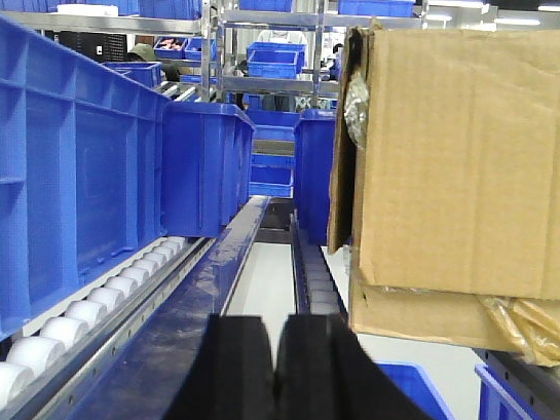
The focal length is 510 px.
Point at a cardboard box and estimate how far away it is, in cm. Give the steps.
Position in the image: (472, 181)
Edges: (465, 31), (465, 345)
Apparent size = 345 - 31 = 314 px
Actual size ~ 19.0 cm
Depth = focal length * actual size / apparent size = 510 * 19.0 / 314 = 30.9 cm
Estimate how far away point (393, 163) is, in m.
0.31
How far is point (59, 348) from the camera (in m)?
0.30
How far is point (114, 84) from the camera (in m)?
0.43
